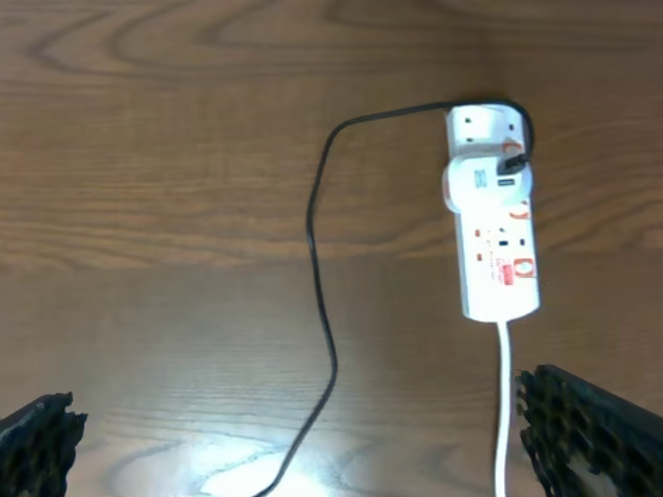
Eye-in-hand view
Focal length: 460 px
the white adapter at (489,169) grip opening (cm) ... 7
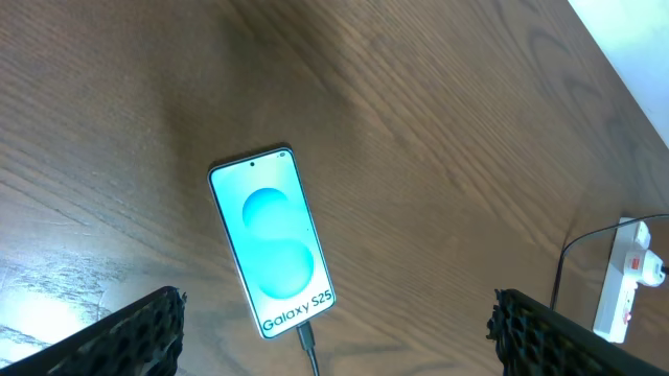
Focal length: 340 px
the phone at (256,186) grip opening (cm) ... 7
